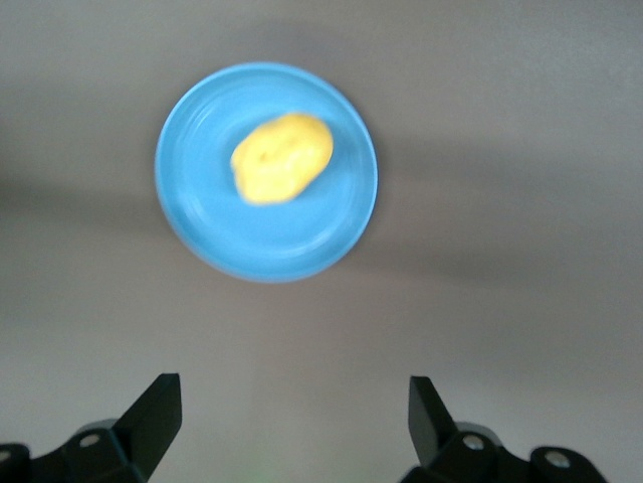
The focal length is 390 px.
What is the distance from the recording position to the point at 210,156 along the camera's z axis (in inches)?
13.96

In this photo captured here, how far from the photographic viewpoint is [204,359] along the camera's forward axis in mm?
458

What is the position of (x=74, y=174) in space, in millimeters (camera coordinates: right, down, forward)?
(-238, -65, 368)

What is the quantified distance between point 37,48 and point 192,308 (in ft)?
0.903

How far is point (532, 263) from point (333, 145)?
0.247m

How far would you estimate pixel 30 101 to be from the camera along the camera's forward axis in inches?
13.46

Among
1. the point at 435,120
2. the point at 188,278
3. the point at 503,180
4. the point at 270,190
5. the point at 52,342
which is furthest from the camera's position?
the point at 52,342

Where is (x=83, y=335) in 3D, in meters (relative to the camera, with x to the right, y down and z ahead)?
(-0.276, 0.106, 0.443)

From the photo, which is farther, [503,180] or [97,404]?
[97,404]

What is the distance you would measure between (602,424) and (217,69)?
62.3 centimetres

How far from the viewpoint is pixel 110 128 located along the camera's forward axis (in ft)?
1.153

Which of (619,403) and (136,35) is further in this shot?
(619,403)

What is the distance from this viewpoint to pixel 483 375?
1.547ft

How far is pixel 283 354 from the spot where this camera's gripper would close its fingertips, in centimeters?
30.3

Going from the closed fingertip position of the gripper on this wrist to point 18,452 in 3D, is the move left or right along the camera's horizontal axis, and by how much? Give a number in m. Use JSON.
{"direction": "left", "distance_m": 0.072}

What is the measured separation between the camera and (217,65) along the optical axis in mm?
332

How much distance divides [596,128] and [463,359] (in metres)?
0.280

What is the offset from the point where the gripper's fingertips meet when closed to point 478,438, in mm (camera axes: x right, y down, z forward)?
(52, -7, -60)

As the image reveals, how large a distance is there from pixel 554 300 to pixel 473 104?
23.9cm

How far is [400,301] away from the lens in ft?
1.403

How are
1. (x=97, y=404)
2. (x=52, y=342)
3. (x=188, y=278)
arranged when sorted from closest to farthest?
(x=188, y=278), (x=52, y=342), (x=97, y=404)

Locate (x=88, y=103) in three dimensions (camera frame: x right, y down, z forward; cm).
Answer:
(-20.9, -12.4, 34.3)

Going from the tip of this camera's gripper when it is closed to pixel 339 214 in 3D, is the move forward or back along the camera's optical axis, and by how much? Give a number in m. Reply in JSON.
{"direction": "forward", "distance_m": 0.212}

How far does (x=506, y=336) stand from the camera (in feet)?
1.470

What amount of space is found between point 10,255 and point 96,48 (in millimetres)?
235

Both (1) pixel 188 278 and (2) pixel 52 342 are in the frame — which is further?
(2) pixel 52 342

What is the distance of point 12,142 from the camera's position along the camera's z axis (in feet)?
1.167
